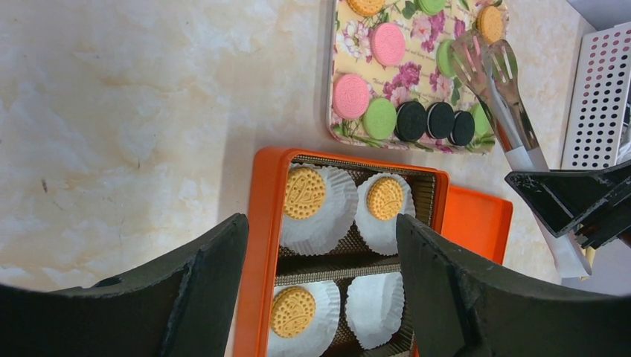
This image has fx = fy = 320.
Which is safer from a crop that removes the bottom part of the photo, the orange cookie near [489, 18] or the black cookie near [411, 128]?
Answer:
the orange cookie
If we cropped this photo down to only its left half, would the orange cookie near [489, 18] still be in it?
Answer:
no
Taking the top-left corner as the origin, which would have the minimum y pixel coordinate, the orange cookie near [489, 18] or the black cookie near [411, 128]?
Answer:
the orange cookie
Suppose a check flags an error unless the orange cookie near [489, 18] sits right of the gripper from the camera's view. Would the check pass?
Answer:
yes
